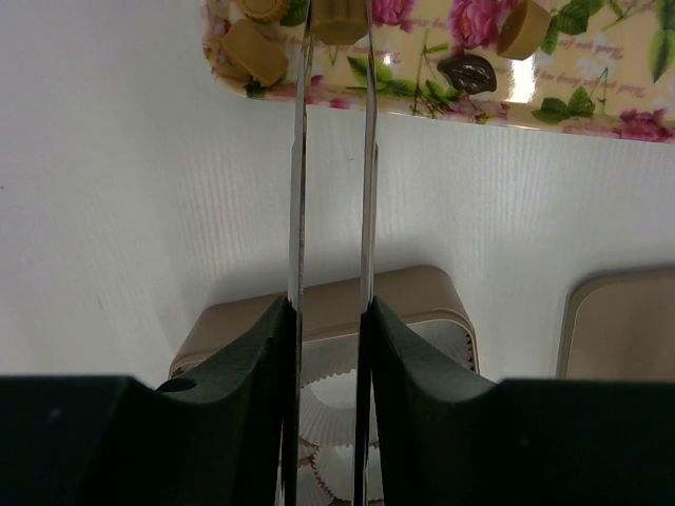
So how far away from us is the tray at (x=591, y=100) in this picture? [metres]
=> That's 0.225m.
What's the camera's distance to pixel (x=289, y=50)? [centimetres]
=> Roughly 21.8cm.
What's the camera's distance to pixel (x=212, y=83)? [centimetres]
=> About 22.8cm from the camera.
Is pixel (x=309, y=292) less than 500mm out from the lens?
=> Yes.
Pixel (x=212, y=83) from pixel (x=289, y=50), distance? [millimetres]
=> I'd say 47mm.
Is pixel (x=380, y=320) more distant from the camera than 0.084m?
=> Yes.
